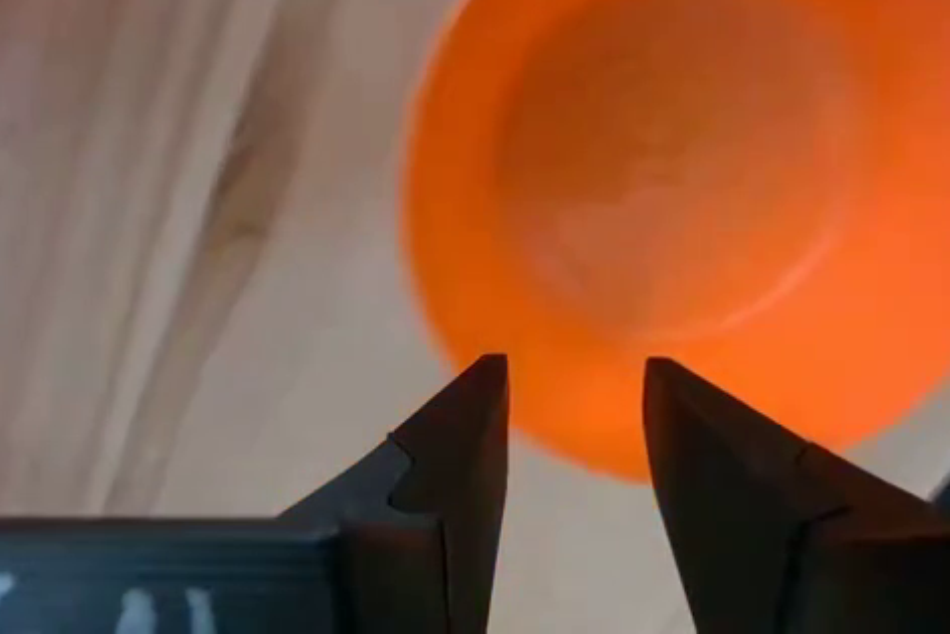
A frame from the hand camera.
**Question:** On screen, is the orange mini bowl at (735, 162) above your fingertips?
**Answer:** Yes

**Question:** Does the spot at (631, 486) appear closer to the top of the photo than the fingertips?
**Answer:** No

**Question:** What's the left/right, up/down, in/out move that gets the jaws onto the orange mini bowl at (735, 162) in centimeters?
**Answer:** Right by 4 cm, up by 3 cm, forward by 7 cm

